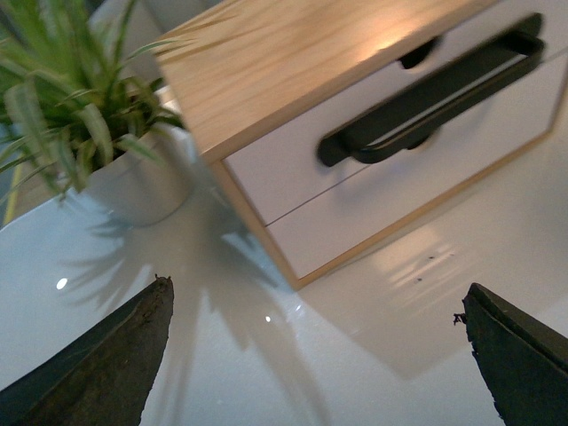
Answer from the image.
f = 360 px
the drawer @ (284, 169) lateral offset from jaws (millimeters; positive means right)	-8
the drawer @ (284, 169) along-axis offset from fingertips (millimeters)	176
